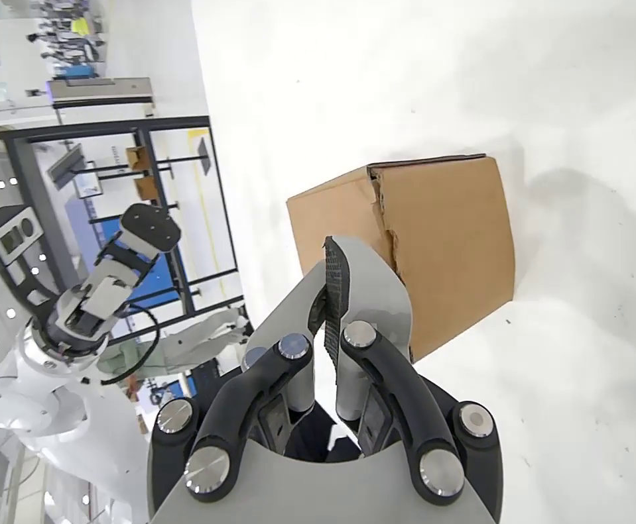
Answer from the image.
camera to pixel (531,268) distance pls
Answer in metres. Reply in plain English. Measured from the camera, pixel (531,268) is 0.16m away.
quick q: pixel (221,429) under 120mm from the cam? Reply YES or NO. YES
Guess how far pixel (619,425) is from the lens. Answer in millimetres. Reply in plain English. The camera sees pixel (619,425) at a depth of 138mm.
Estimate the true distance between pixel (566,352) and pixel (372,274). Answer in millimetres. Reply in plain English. Pixel (372,274) lies at a distance from pixel (566,352) of about 130mm.
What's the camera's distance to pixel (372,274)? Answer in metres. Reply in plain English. The z-distance from the camera to pixel (372,274) is 0.10m.
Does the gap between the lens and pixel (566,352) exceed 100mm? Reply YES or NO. YES
